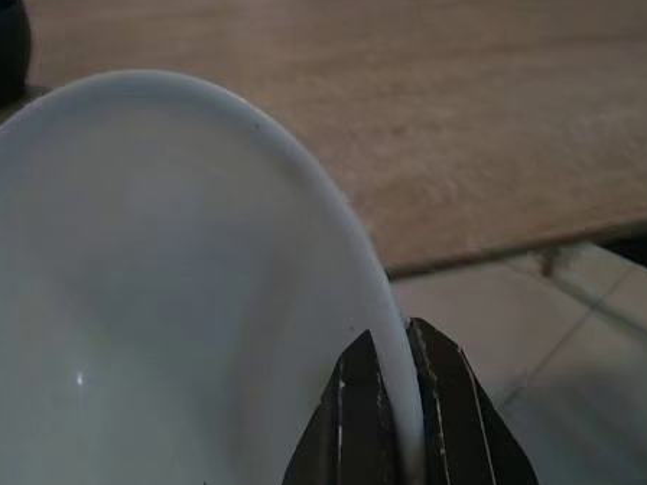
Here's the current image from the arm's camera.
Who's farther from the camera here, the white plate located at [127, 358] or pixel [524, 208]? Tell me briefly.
Pixel [524, 208] is more distant.
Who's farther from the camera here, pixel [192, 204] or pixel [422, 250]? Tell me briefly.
Pixel [422, 250] is more distant.
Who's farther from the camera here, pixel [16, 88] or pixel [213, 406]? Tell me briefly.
Pixel [16, 88] is more distant.
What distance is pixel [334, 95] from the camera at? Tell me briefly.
409 millimeters from the camera.
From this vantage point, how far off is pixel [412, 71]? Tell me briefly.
I'd estimate 439 millimeters.
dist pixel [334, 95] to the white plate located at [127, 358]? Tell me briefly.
approx 302 millimeters
